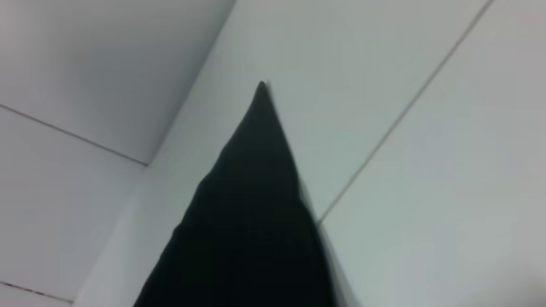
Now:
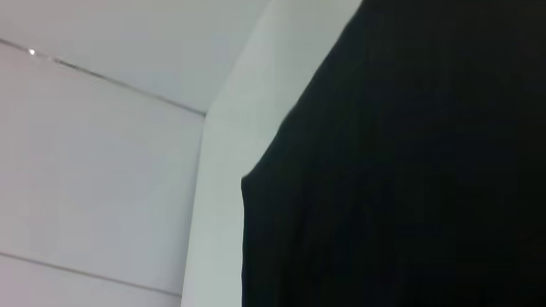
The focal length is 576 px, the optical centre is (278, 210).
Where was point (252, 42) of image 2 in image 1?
[113, 239]
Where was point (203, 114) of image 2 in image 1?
[70, 302]
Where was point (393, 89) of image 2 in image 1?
[196, 300]
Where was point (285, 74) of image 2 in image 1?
[133, 274]
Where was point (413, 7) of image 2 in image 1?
[210, 237]
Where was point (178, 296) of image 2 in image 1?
out of view
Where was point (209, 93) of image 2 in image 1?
[76, 283]
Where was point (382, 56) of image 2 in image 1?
[192, 272]
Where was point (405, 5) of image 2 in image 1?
[206, 234]
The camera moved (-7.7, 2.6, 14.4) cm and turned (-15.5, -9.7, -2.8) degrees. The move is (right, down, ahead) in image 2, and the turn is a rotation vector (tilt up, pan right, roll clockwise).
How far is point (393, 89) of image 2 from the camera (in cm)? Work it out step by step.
Match in image 1: (196, 300)
Lens distortion: small
With the camera's turn undone = (196, 300) rotated by (15.5, 9.7, 2.8) degrees = (294, 141)
Disparity in x = 294 − 393 = -99 px
Pixels from centre = 294 − 278 = 16 px
Depth = (focal length × move right − pixels from centre × move ahead) / disparity = (576 × (-7.7) − 16 × 14.4) / (-99) = (-4435.2 − 230.4) / (-99) = -4665.6 / (-99) = 47.1 cm
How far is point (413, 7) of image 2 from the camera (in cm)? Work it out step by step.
Match in image 1: (210, 237)
Lens distortion: small
With the camera's turn undone = (210, 237) rotated by (15.5, 9.7, 2.8) degrees = (311, 78)
Disparity in x = 311 − 413 = -102 px
Pixels from centre = 311 − 278 = 33 px
Depth = (focal length × move right − pixels from centre × move ahead) / disparity = (576 × (-7.7) − 33 × 14.4) / (-102) = (-4435.2 − 475.2) / (-102) = -4910.4 / (-102) = 48.1 cm
